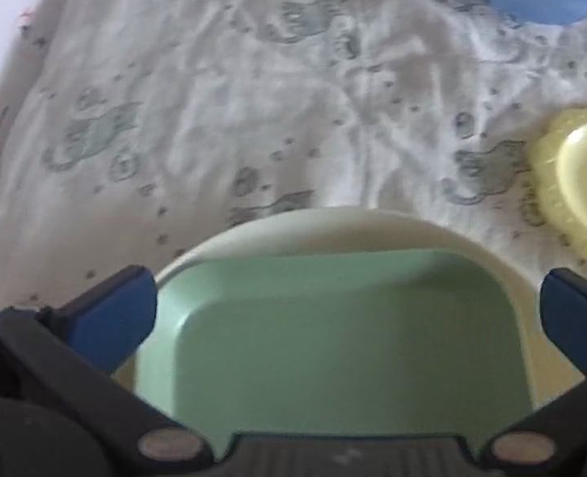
what is the distance from camera to the spot at (x=327, y=93) minus the distance to the cream round plate located at (x=324, y=226)
No need to be exact.
5 centimeters
From this vantage point, how far off is the green square plate located at (x=340, y=335)? No need to be exact.
23 centimeters
Tell me the distance from the camera to the spot at (x=538, y=55). No need to be exact.
30 centimeters
Could you estimate how far the spot at (x=311, y=448) is from the camera? No need to be exact.
7 centimeters
If I'm looking through this camera, how far away is the spot at (x=352, y=141)? No need to be exact.
28 centimeters
distance from camera to the spot at (x=254, y=270)? No need to be exact.
24 centimeters
Answer this for the image: the spot at (x=206, y=138) closer to the camera than the spot at (x=363, y=431)? Return a boolean.
false
